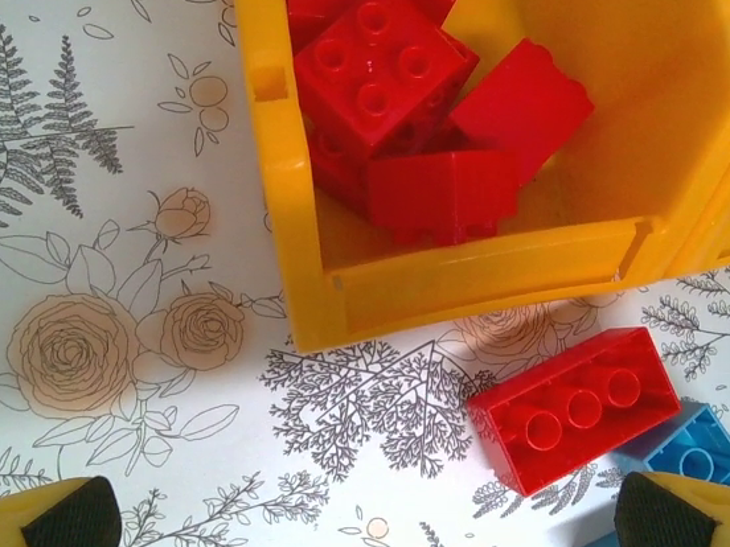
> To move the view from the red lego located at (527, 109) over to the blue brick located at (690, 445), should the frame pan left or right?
Right.
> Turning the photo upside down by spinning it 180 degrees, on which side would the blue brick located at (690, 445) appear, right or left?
Left.
